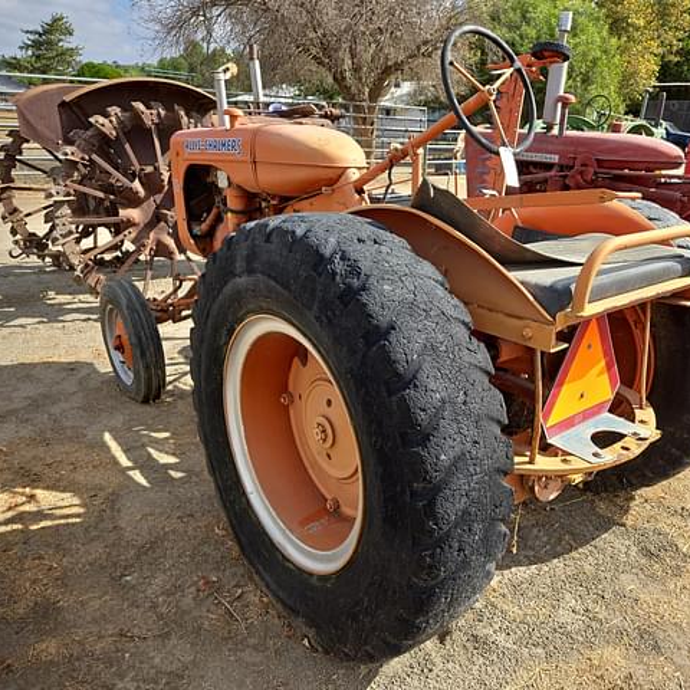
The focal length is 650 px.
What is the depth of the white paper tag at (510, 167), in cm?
254.9
